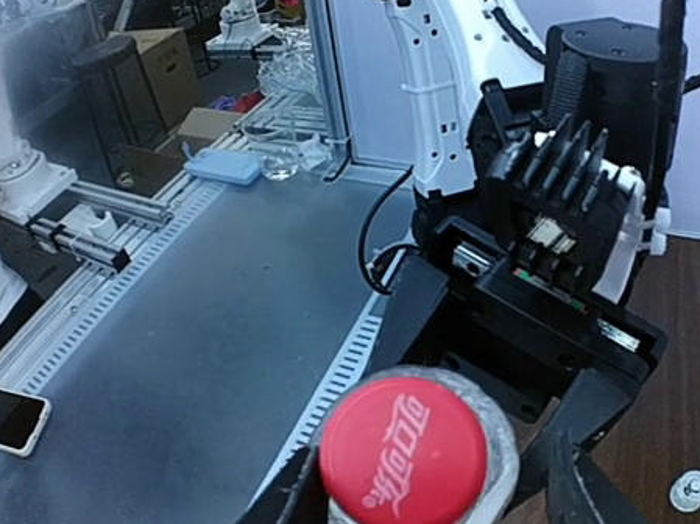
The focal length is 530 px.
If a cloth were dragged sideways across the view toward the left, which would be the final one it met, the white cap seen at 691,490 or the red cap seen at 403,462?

the red cap

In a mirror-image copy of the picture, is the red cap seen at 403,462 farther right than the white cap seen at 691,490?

yes

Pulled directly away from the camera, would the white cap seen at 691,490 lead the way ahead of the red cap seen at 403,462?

yes

